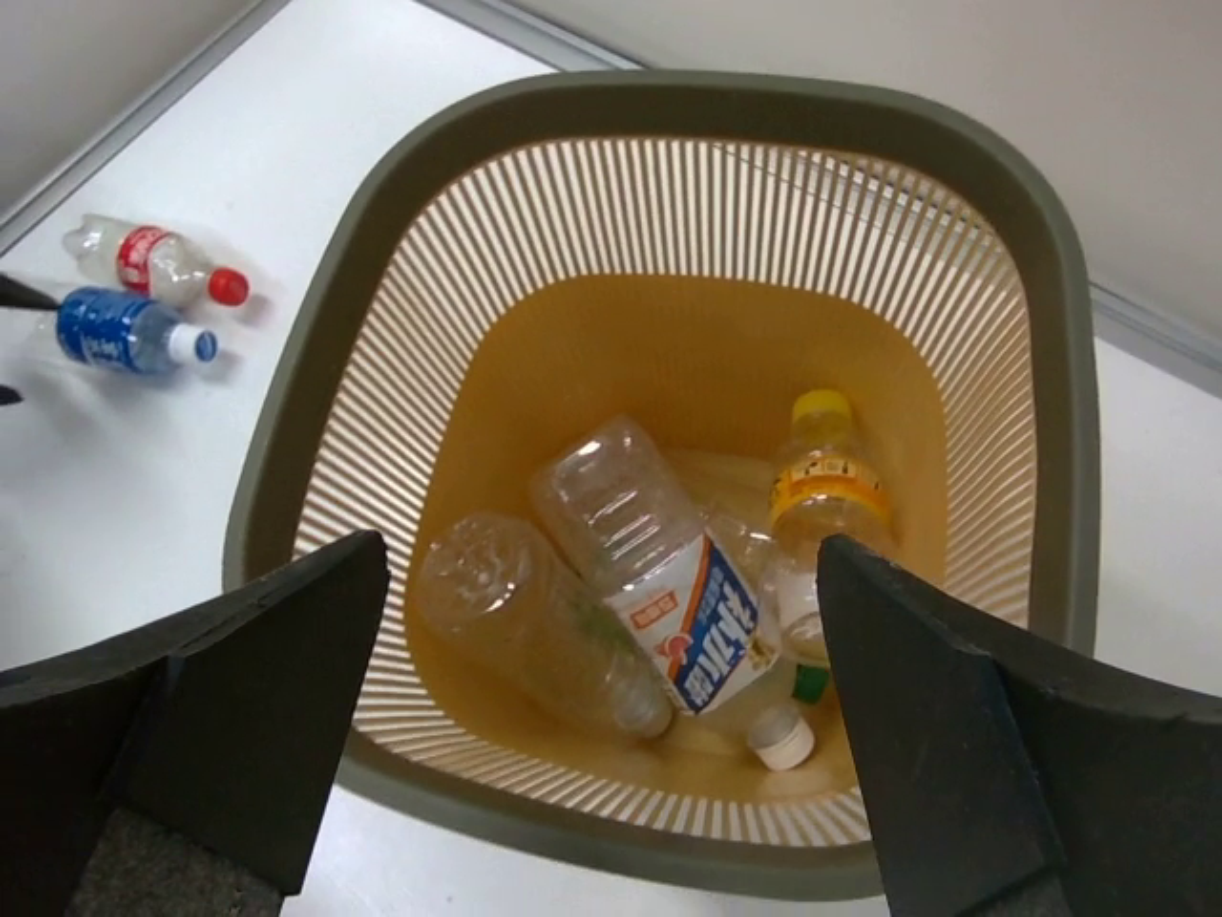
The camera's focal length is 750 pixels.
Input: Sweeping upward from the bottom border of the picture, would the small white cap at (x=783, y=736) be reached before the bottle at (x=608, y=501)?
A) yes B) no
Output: A
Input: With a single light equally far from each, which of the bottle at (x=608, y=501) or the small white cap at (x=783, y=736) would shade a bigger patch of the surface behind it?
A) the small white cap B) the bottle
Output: B
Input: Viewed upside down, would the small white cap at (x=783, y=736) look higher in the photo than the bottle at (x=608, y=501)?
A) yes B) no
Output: A
